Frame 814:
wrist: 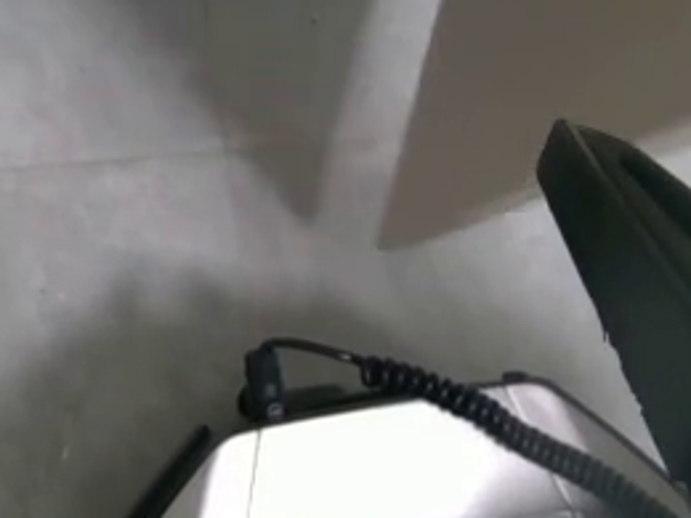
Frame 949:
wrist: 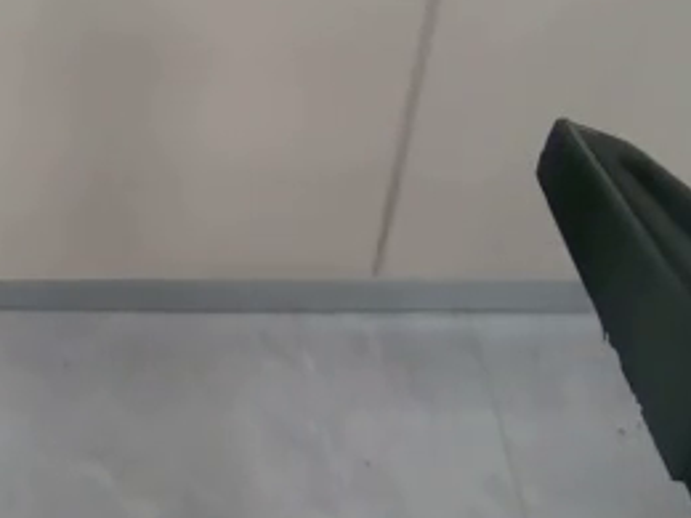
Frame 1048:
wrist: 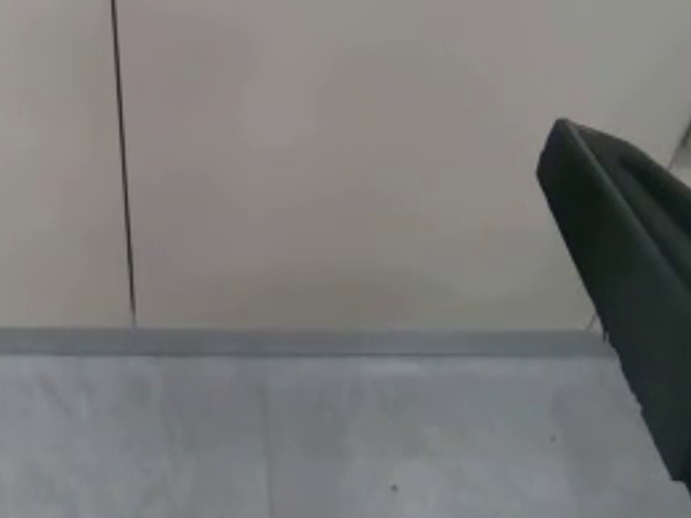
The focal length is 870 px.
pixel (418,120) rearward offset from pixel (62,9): 11.3 centimeters
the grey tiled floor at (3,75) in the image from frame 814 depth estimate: 79.1 centimeters
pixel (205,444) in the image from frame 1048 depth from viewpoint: 82.8 centimeters
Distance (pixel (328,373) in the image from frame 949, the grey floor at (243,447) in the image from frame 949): 12.5 centimeters
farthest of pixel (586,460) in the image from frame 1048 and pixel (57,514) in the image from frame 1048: pixel (586,460) in the image from frame 1048
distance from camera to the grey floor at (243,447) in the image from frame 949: 83.9 centimeters
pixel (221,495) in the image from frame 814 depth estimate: 55.0 centimeters
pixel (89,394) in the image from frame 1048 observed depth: 84.2 centimeters
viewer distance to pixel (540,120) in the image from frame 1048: 64.2 centimeters
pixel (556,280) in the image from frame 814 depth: 95.4 centimeters
